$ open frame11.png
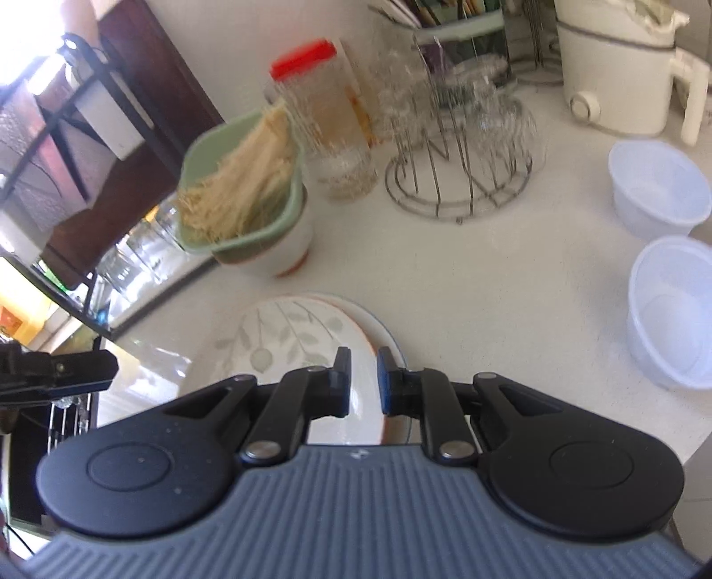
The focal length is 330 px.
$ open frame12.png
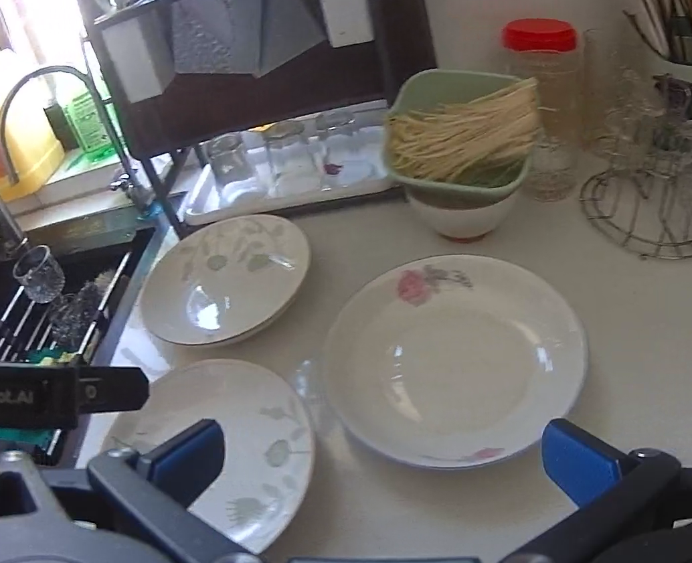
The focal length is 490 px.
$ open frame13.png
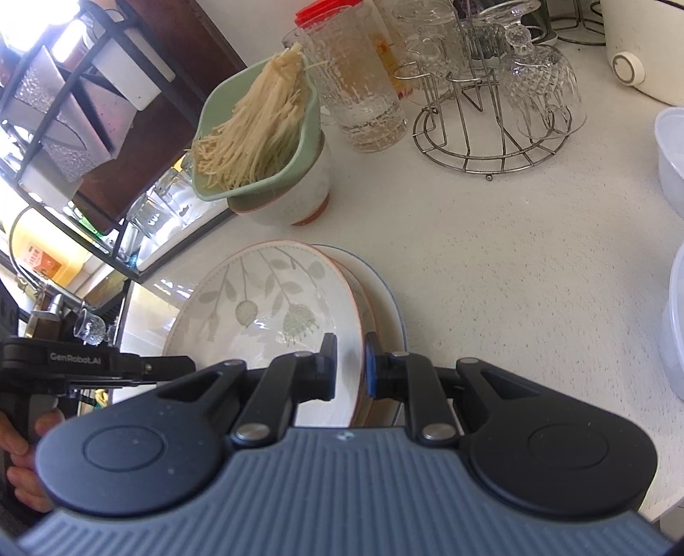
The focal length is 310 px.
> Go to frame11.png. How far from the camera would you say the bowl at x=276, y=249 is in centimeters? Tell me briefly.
29 centimeters from the camera.
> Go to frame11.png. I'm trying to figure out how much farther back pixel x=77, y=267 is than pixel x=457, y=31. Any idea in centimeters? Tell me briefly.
My estimate is 6 centimeters.
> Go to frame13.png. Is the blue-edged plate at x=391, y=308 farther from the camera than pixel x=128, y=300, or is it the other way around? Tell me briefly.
Pixel x=128, y=300 lies farther out.
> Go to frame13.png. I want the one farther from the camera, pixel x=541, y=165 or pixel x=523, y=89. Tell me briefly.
The more distant is pixel x=541, y=165.
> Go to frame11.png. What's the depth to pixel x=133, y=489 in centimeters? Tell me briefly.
It's 4 centimeters away.
